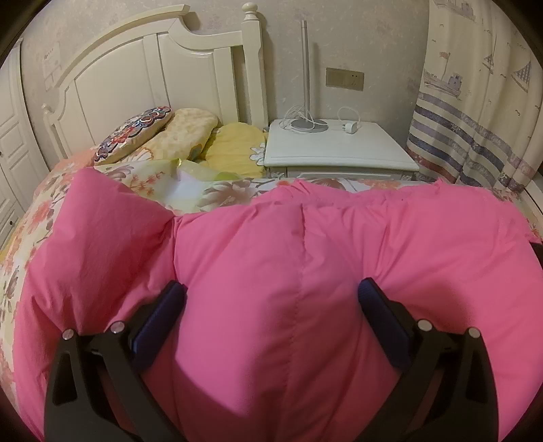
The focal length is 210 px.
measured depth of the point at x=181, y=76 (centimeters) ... 68.0
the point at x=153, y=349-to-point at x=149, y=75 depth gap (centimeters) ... 58.7
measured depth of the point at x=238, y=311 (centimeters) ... 8.3
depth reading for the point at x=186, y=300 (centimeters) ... 9.7
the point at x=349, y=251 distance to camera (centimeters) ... 11.3
